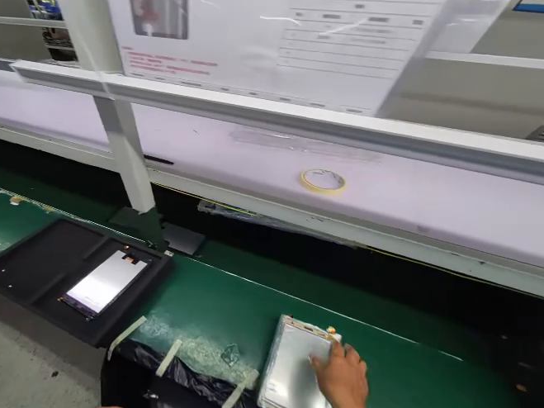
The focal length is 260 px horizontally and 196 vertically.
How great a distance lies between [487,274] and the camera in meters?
0.494

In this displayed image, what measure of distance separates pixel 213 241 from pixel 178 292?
0.257m

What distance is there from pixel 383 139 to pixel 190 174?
37.8 centimetres

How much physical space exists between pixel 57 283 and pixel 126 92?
712mm

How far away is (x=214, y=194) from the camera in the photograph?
0.520 meters

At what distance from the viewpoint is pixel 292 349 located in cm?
70.7

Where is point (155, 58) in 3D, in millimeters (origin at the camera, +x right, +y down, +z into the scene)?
(-130, -220, 252)

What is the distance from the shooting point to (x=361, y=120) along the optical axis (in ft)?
0.834

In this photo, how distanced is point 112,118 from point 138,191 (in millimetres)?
229

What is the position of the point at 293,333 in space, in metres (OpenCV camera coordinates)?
(0.044, 0.429, 0.724)

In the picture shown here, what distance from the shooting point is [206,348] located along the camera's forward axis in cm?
67.9

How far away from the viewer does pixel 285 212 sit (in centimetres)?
51.0

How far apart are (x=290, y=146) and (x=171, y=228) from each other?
616 millimetres

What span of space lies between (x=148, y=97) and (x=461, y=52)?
2.750ft

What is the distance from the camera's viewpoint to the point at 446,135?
25.2cm

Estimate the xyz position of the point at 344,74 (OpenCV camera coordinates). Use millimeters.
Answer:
(63, -155, 236)

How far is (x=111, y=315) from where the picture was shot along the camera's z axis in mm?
594

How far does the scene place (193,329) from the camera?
0.712 meters
